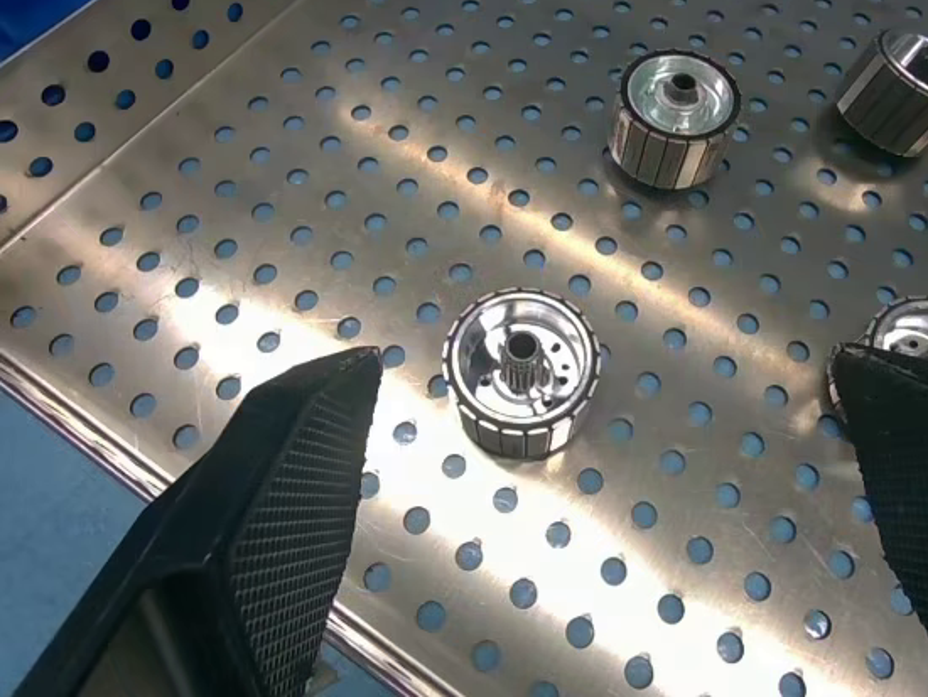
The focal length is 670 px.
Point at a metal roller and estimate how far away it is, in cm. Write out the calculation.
Pixel: (677, 107)
Edge pixels: (650, 184), (694, 54)
Size in pixels = sqrt((694 - 650)^2 + (184 - 54)^2) = 137 px
True size ≈ 4.3 cm
Depth = focal length * true size / size in pixels = 670 * 4.3 / 137 = 21.0 cm
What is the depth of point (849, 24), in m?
0.258
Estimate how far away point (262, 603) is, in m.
0.063
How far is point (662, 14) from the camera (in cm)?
25.4
